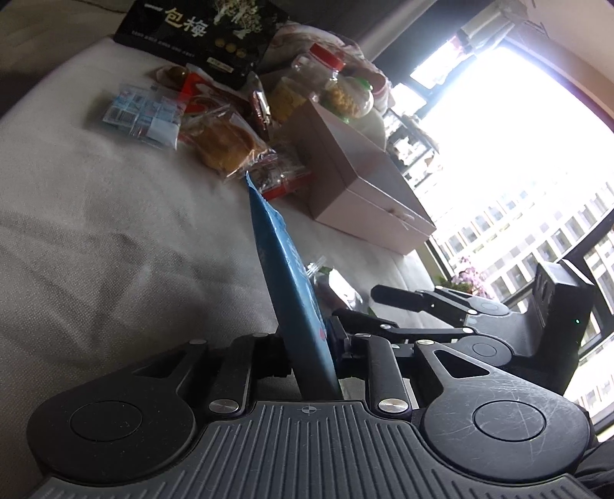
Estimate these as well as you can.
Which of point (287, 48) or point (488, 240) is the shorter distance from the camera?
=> point (287, 48)
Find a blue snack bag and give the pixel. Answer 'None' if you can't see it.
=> (285, 276)
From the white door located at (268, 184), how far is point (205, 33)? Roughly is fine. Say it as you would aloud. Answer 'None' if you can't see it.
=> None
